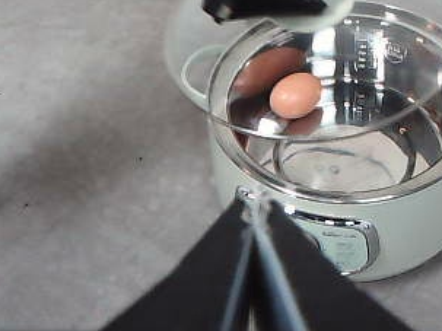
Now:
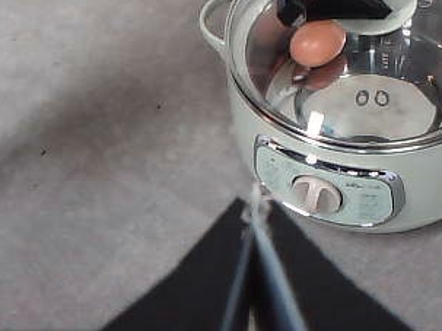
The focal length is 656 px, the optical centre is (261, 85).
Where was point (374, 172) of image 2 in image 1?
[350, 222]
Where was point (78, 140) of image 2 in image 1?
[61, 192]
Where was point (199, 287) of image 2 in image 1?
on the gripper
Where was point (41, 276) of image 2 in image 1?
[23, 329]
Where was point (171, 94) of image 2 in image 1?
[153, 146]
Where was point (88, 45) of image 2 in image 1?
[72, 99]
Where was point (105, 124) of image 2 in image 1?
[88, 176]
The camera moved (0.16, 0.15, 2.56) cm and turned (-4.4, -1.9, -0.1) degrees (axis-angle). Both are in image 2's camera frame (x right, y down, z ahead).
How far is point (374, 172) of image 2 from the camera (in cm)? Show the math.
Match in image 1: (350, 222)
Lens distortion: small
Corrected for the turn = (350, 222) rotated by (4.4, 1.9, 0.1) degrees = (371, 171)
Disparity in x = 371 - 374 = -3 px, too small to triangulate
Estimated depth ≈ 46.8 cm
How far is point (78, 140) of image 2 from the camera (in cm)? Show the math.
Match in image 1: (61, 192)
Lens distortion: small
Corrected for the turn = (61, 192) rotated by (4.4, 1.9, 0.1) degrees = (86, 140)
Disparity in x = 86 - 78 = 8 px, too small to triangulate
Estimated depth ≈ 66.1 cm
